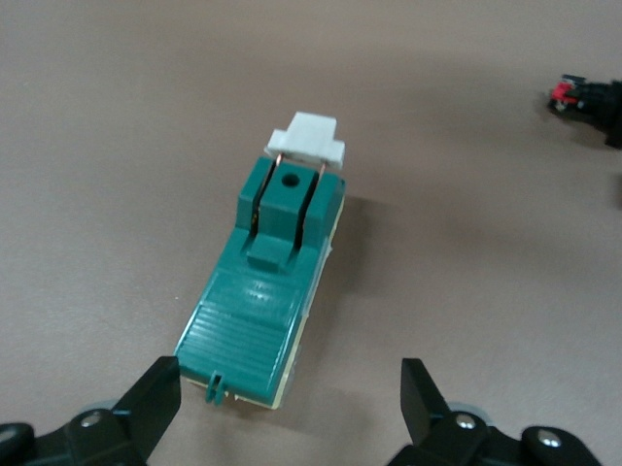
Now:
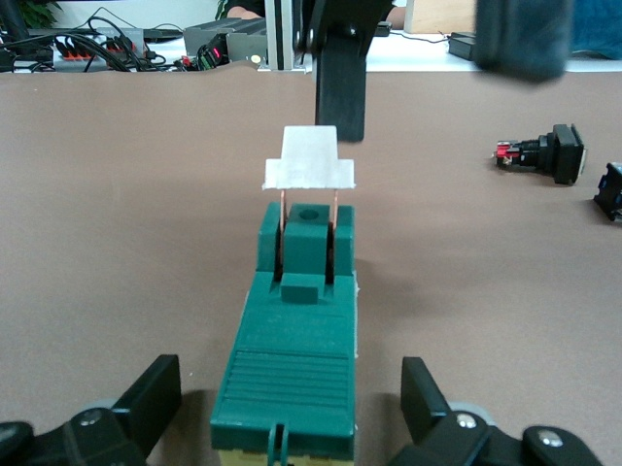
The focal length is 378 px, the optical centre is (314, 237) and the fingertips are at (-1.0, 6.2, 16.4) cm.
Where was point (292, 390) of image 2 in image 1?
[233, 350]
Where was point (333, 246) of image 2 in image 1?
[305, 218]
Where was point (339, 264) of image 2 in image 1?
[308, 235]
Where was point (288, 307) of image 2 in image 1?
[251, 271]
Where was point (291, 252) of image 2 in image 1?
[265, 218]
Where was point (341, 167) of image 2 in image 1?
[333, 146]
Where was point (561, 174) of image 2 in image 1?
[616, 133]
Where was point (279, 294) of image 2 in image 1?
[246, 259]
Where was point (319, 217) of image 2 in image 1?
[299, 185]
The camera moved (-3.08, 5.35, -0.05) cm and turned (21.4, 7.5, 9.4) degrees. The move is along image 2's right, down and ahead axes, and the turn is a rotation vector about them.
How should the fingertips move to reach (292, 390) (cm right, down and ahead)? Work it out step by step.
Same point in image 1: (233, 350)
Lens distortion: small
Without the rotation = (233, 350) rotated by (-21.4, -7.5, -9.4) degrees = (193, 563)
Parallax in y = 563 − 390 = 173 px
Pixels from centre = 563 − 237 = 326 px
Depth = (focal length × move down − pixels from centre × move ahead) / parallax = (378 × 5.35 − 326 × (-0.05)) / 173 = (2022.3 − (-16.3)) / 173 = 2038.6 / 173 = 11.8 cm
Right of the camera = (x − centre x) × depth / focal length = (292 − 314) × 11.8 / 378 = -0.7 cm
Down from the camera = (y − centre y) × depth / focal length = (390 − 237) × 11.8 / 378 = 4.8 cm
From the fingertips = (right, down, depth) − fingertips = (-0.7, 4.8, 11.8) − (-1.0, 6.2, 16.4) = (0.3, -1.4, -4.6) cm
Between the fingers? maybe
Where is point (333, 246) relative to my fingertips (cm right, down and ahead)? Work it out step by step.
Same point in image 1: (305, 218)
Lens distortion: small
Without the rotation = (305, 218) rotated by (-21.4, -7.5, -9.4) degrees = (262, 370)
Parallax in y = 370 − 246 = 124 px
Pixels from centre = 370 − 237 = 133 px
Depth = (focal length × move down − pixels from centre × move ahead) / parallax = (378 × 5.35 − 133 × (-0.05)) / 124 = (2022.3 − (-6.65)) / 124 = 2028.95 / 124 = 16.4 cm
Right of the camera = (x − centre x) × depth / focal length = (333 − 314) × 16.4 / 378 = 0.8 cm
Down from the camera = (y − centre y) × depth / focal length = (246 − 237) × 16.4 / 378 = 0.4 cm
From the fingertips = (right, down, depth) − fingertips = (0.8, 0.4, 16.4) − (-1.0, 6.2, 16.4) = (1.8, -5.8, 0.0) cm
Between the fingers? no
